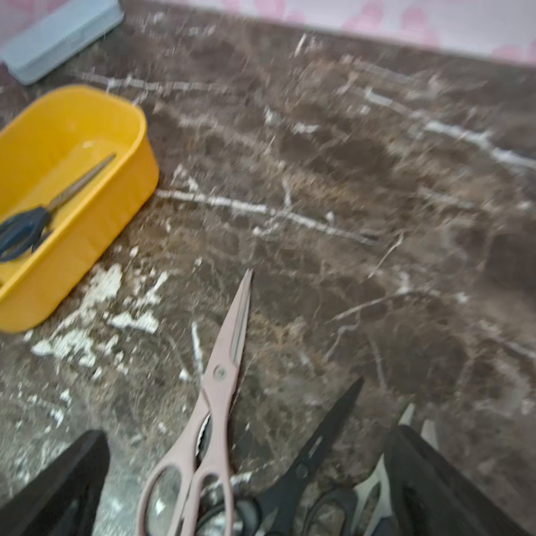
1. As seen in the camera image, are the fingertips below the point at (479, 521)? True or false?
False.
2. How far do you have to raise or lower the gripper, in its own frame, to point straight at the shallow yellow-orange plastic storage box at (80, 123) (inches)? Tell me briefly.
It's 3 in up.
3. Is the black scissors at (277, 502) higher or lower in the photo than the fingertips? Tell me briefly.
In the photo, the black scissors at (277, 502) appears lower than the fingertips.
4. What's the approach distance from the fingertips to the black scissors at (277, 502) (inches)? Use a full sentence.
The remaining forward travel before the fingers are even with the black scissors at (277, 502) is 2 in.
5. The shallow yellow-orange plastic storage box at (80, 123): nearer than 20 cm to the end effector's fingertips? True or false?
False
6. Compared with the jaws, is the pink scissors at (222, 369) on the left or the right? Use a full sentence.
In this image, the pink scissors at (222, 369) sits on the gripper's left.
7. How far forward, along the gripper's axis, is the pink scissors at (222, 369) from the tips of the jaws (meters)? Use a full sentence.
Along where the gripper points, the separation between its tips and the pink scissors at (222, 369) is 0.12 m.
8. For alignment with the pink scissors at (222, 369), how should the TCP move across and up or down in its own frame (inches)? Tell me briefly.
Shift 1 in to the left and 3 in down.
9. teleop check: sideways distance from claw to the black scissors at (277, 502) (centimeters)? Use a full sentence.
Measured sideways from the fingers, the position of the black scissors at (277, 502) is 2 cm to the right.
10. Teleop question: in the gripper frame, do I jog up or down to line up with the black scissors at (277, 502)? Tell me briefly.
Move down.
